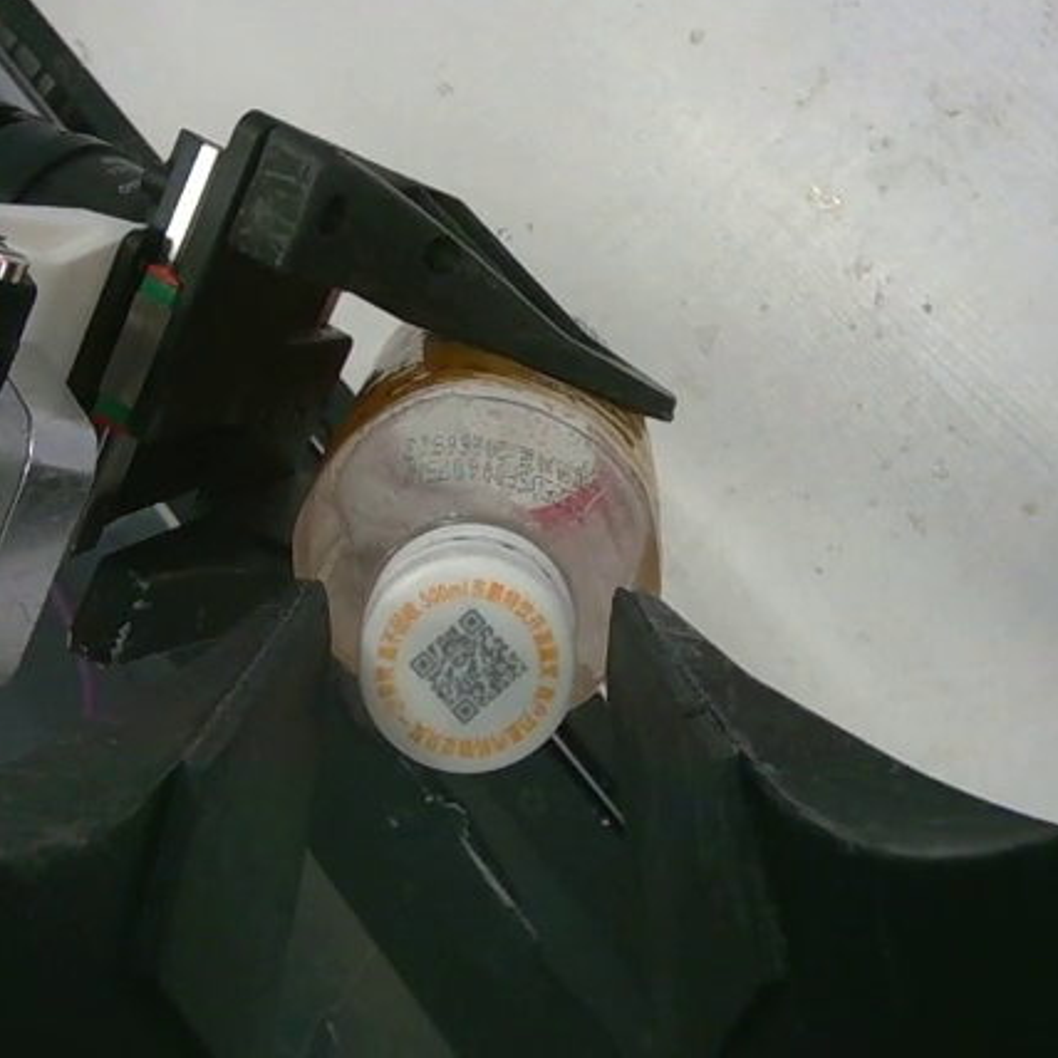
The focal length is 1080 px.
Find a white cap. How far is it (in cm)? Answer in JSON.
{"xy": [467, 618], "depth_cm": 14.3}
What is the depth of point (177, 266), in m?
0.186
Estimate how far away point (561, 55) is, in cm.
52.7
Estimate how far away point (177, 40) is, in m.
0.602
